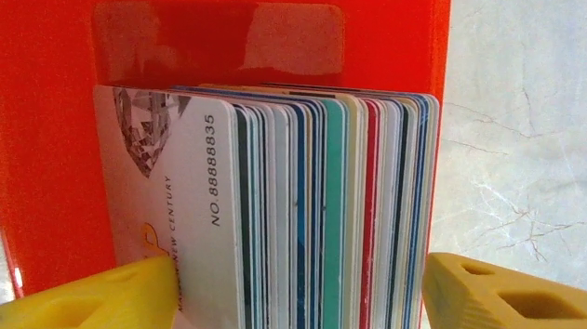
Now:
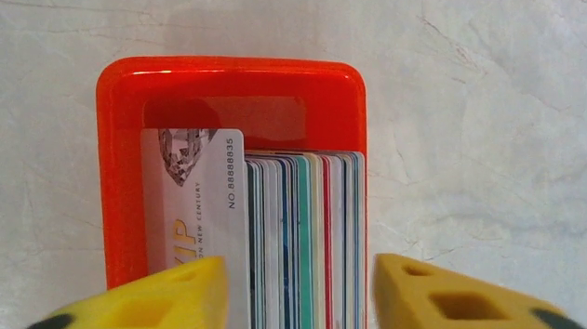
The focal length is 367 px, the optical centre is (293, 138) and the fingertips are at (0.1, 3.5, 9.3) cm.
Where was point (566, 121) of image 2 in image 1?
out of view
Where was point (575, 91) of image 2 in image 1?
out of view
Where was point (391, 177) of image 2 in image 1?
[509, 126]
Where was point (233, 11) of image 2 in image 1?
out of view
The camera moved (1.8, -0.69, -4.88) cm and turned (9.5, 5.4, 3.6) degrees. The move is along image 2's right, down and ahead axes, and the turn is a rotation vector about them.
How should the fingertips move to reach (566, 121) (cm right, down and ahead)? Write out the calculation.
In image 1: out of view, so can't triangulate
Depth by eye ≈ 23.7 cm
Right of the camera ≈ 17.9 cm
Down from the camera ≈ -1.1 cm
Offset = (right, down, depth) − fingertips = (17.9, -1.1, 23.7) − (0.1, 3.5, 9.3) = (17.8, -4.6, 14.4) cm
Would the fingertips close on that exact spot? no
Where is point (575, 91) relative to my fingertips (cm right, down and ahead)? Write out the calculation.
In image 1: out of view, so can't triangulate
Depth by eye ≈ 23.8 cm
Right of the camera ≈ 18.5 cm
Down from the camera ≈ -3.1 cm
Offset = (right, down, depth) − fingertips = (18.5, -3.1, 23.8) − (0.1, 3.5, 9.3) = (18.4, -6.6, 14.5) cm
Would the fingertips close on that exact spot? no
